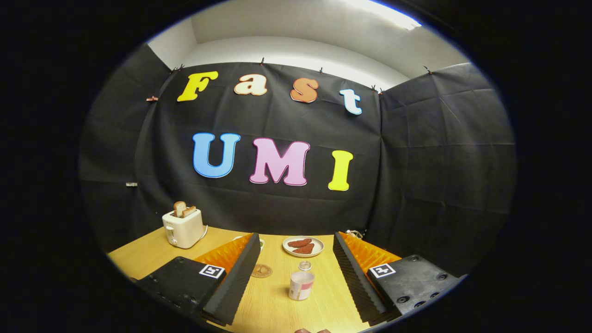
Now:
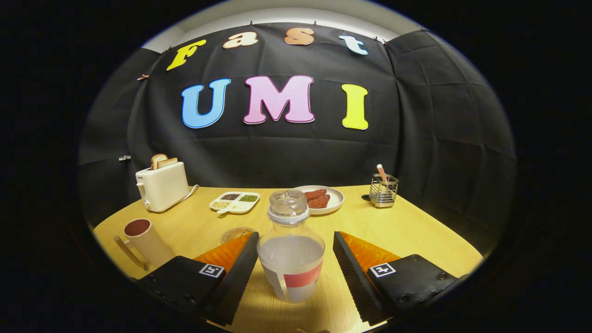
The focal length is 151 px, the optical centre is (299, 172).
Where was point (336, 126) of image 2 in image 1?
[322, 189]
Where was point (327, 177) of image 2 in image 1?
[312, 227]
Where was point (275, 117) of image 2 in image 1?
[276, 180]
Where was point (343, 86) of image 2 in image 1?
[333, 152]
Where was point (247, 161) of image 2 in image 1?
[249, 211]
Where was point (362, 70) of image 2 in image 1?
[353, 133]
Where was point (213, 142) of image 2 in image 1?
[221, 191]
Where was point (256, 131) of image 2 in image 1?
[259, 188]
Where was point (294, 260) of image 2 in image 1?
[304, 283]
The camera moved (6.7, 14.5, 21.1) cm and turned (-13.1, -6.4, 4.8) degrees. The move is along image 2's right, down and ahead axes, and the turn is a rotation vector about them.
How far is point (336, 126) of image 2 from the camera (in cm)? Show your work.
Match in image 1: (322, 189)
Lens distortion: too large to triangulate
Estimated depth ≈ 69.1 cm
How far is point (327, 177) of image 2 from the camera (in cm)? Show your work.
Match in image 1: (312, 227)
Lens distortion: too large to triangulate
Estimated depth ≈ 74.0 cm
